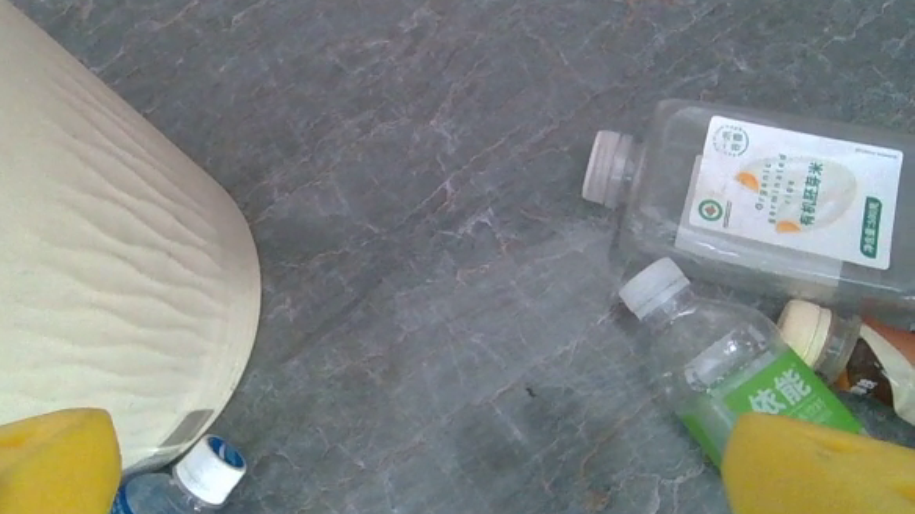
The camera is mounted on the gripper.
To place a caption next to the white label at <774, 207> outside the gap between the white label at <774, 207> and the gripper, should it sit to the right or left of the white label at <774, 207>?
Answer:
Right.
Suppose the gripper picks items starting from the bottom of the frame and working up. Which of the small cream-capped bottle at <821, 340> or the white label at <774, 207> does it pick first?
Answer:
The small cream-capped bottle.
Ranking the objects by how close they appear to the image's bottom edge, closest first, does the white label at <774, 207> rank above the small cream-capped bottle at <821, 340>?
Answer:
No.
